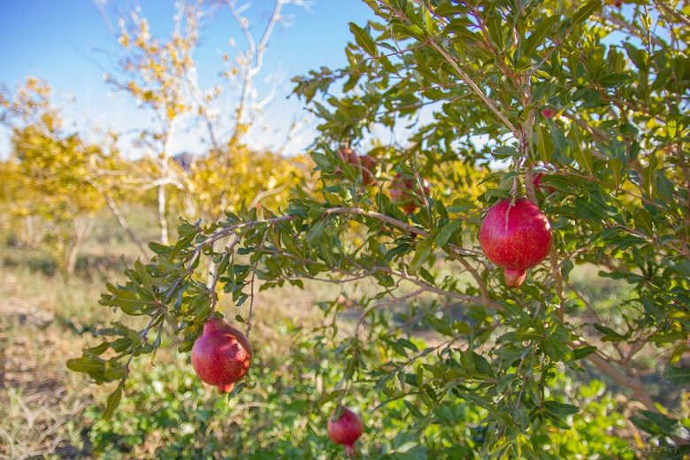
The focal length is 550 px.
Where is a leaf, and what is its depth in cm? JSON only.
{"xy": [654, 423], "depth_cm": 72.3}
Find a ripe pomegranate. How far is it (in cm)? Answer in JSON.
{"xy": [515, 238], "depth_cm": 63.5}
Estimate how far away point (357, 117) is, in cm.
91.9
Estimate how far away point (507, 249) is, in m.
0.640
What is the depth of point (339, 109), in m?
0.909
